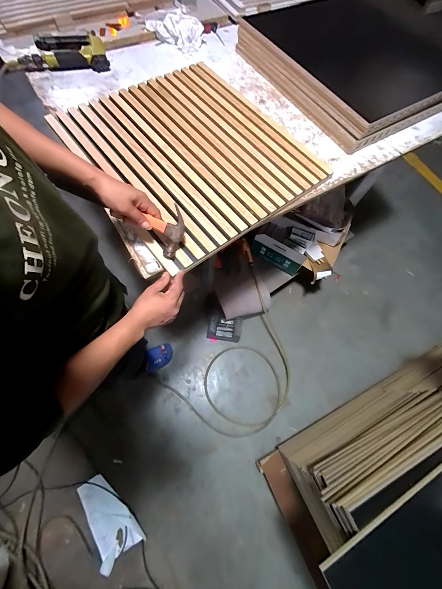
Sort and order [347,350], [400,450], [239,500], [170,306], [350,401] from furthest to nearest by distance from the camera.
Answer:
1. [347,350]
2. [350,401]
3. [239,500]
4. [400,450]
5. [170,306]

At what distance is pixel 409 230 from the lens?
1593 millimetres

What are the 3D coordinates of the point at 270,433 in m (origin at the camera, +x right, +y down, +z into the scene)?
(0.228, 0.645, 1.106)

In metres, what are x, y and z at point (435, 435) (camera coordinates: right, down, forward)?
(0.520, 0.343, 0.579)

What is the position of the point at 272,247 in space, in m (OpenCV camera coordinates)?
(0.238, -0.217, 1.124)

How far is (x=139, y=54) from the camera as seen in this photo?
0.807 m

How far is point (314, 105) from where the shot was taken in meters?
0.719

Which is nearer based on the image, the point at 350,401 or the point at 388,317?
the point at 350,401

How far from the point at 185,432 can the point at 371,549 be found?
0.770 m

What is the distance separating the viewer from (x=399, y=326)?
4.409 ft

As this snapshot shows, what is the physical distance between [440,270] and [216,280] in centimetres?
146.7

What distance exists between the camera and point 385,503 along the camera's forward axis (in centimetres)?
48.2

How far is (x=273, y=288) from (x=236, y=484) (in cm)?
89.5

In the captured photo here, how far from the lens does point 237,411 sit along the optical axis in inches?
44.87

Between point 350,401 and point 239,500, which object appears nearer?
point 239,500

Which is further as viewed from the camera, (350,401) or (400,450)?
(350,401)

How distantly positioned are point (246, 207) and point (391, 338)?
1.215 meters

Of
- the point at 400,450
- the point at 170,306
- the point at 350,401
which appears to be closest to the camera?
the point at 170,306

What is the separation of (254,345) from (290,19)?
1.449 metres

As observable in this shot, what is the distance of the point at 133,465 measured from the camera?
103.4cm

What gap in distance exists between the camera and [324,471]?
2.057 ft

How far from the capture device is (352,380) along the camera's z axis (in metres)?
1.180

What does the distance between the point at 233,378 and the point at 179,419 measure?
0.315 m
